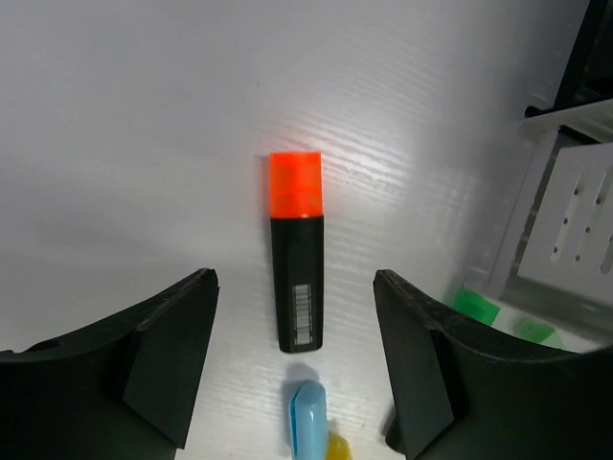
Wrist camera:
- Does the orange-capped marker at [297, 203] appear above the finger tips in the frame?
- Yes.
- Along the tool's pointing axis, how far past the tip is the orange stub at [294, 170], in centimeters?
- 5.7 cm along the approach axis.
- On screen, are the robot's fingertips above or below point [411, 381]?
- The robot's fingertips appear above point [411, 381] in the shot.
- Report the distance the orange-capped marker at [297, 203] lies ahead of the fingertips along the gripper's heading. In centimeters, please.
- About 4.6 cm along the axis.
